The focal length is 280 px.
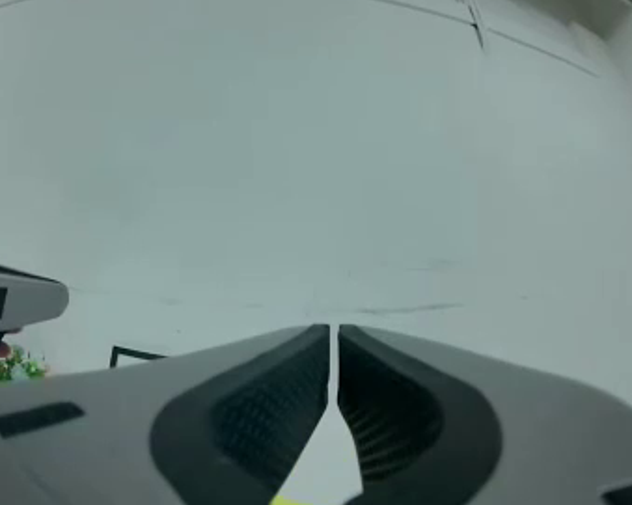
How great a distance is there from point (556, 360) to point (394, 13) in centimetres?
135.4

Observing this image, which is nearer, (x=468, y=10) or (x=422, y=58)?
(x=422, y=58)

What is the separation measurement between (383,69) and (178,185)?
70.7 cm

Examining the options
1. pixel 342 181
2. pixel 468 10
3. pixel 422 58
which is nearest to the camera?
pixel 342 181

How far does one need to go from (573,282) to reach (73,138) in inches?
64.53

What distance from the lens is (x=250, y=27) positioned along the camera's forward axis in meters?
0.714

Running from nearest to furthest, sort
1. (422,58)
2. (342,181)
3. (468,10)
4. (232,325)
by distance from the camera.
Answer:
1. (232,325)
2. (342,181)
3. (422,58)
4. (468,10)

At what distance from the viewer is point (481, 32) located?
2.718 ft

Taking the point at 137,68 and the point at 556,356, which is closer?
the point at 137,68

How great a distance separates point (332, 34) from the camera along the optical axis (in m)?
0.746

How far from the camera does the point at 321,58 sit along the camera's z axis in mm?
732

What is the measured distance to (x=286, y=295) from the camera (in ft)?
2.188

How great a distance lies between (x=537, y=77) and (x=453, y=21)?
1.494 ft

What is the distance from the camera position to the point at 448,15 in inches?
32.20

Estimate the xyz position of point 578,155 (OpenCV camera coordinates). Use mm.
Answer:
(1080, -336, 837)

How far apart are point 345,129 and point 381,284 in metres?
0.425

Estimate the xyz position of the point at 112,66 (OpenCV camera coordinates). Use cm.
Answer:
(-65.9, -54.4, 65.2)

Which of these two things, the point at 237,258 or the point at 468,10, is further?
the point at 468,10

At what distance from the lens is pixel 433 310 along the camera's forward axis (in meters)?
0.705

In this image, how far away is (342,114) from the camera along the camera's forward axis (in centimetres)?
72.1

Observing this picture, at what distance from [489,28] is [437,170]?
837 mm

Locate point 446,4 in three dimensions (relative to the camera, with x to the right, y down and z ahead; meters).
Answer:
(0.562, -1.027, 0.824)

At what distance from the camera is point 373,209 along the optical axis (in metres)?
0.709
